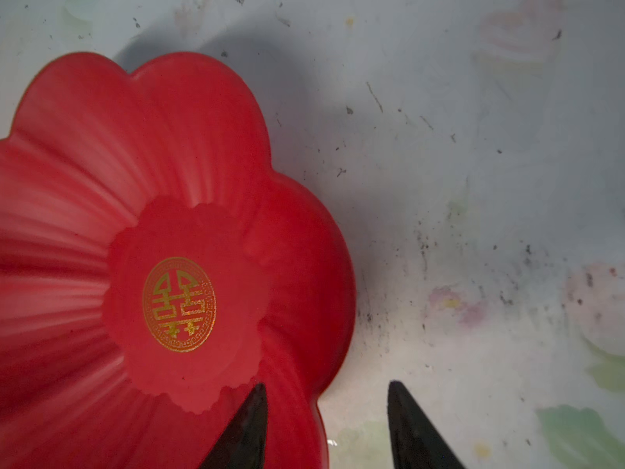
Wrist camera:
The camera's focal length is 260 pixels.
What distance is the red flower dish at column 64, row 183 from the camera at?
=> 173 millimeters.
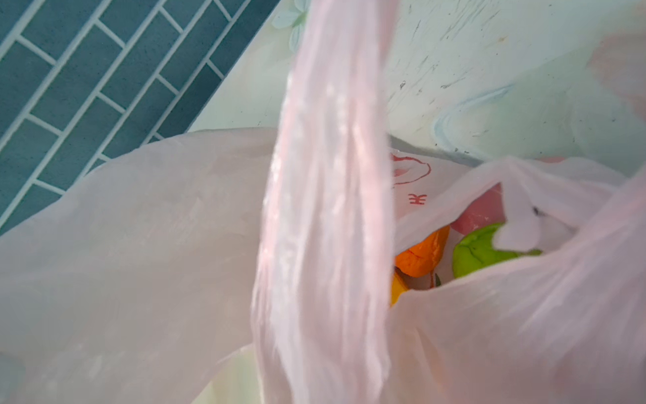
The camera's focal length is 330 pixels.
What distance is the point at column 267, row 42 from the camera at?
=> 464 millimeters.
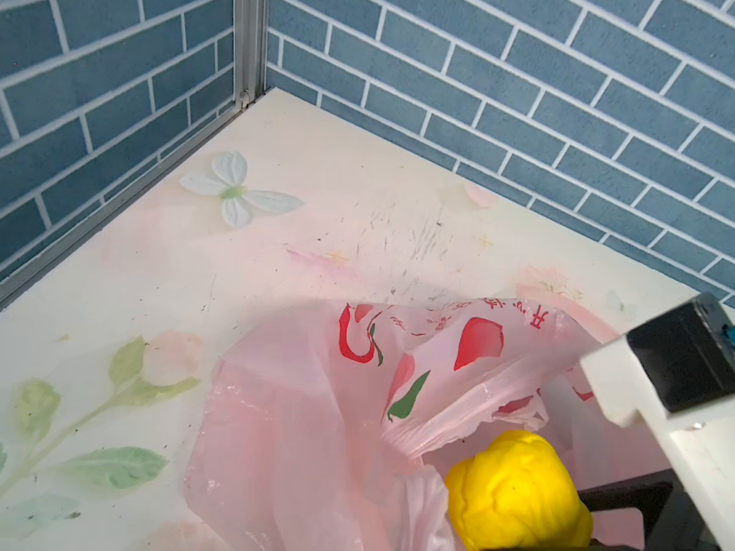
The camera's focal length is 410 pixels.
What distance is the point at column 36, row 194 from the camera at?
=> 388 millimeters.
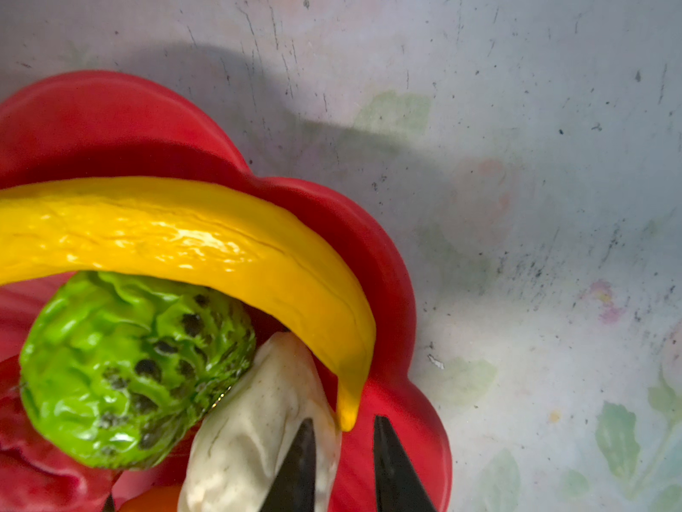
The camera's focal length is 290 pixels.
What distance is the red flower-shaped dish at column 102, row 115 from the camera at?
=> 96 millimeters.
